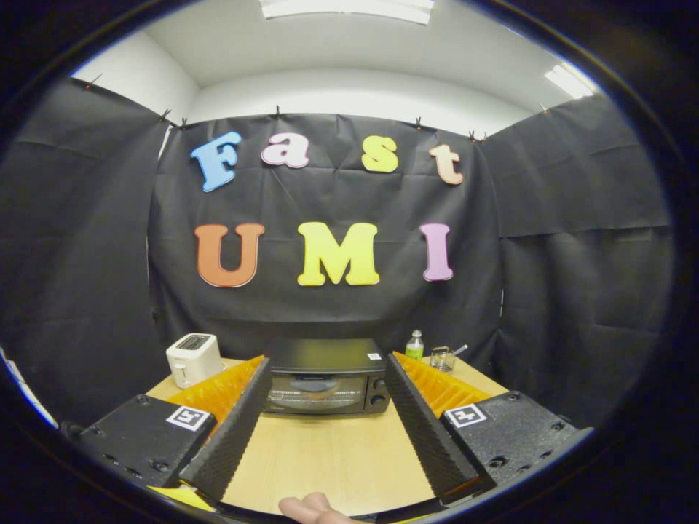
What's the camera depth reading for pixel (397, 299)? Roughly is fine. roughly 1.00 m
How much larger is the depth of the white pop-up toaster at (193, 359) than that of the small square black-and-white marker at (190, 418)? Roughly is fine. roughly 0.44 m
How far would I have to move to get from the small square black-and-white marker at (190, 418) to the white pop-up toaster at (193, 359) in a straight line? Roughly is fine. roughly 0.62 m
